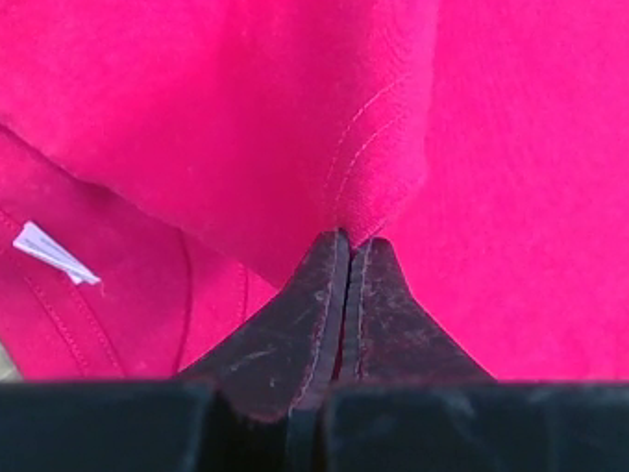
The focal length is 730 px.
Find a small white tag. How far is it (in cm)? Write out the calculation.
Position in the image: (32, 241)
Opposite edges: (21, 233), (98, 281)
Size in pixels = √((98 - 21)² + (281 - 233)²) = 91 px
Real size ≈ 2.7 cm
Depth = focal length × real size / size in pixels = 730 × 2.7 / 91 = 21.7 cm
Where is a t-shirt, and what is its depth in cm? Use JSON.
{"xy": [546, 0], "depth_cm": 32.0}
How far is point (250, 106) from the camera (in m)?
0.234
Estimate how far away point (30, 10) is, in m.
0.222
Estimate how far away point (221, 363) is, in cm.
8.2
